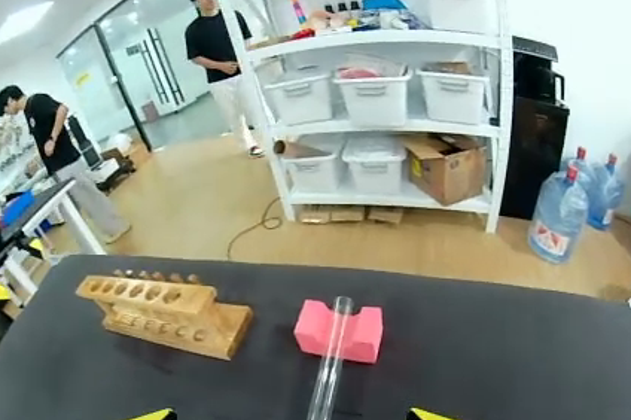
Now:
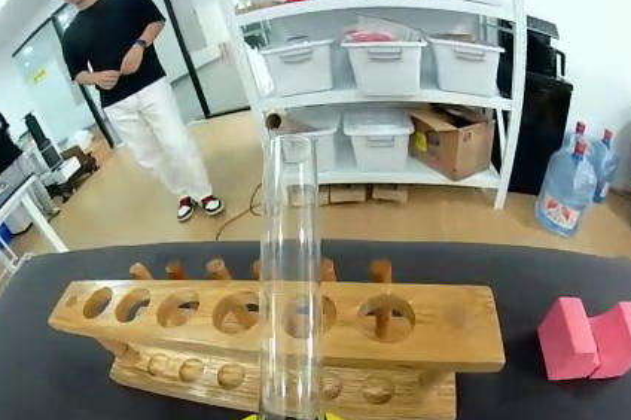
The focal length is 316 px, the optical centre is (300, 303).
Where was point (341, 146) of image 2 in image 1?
[342, 170]
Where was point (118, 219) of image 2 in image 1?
[148, 221]
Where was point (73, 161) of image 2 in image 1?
[112, 162]
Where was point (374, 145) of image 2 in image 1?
[369, 170]
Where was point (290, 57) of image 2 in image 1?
[292, 91]
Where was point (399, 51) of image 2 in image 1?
[384, 86]
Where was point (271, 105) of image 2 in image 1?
[278, 132]
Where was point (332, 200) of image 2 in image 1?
[333, 219]
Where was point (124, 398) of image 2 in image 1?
[108, 335]
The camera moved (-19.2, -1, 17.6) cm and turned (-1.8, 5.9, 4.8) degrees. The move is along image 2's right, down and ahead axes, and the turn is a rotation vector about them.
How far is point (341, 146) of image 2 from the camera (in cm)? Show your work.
Same point in image 1: (342, 170)
Lens distortion: too large to triangulate
Depth ≈ 143.5 cm
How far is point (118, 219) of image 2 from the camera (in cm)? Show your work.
Same point in image 1: (148, 221)
Lens distortion: too large to triangulate
Depth ≈ 199.2 cm
